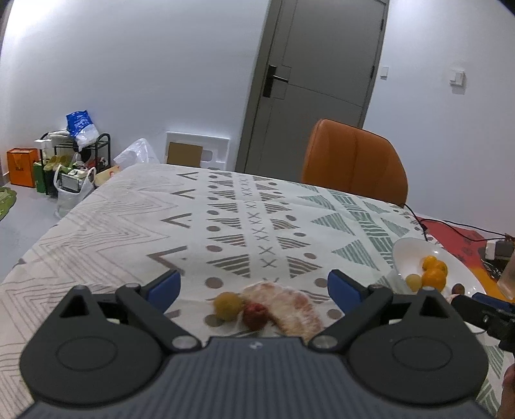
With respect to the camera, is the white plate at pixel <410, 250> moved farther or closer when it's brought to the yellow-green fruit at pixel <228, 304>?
Closer
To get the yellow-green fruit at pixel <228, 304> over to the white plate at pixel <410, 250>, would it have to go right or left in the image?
Right
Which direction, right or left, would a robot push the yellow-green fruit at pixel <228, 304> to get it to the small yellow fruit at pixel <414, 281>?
Right
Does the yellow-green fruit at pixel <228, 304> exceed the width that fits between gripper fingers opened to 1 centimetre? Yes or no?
Yes
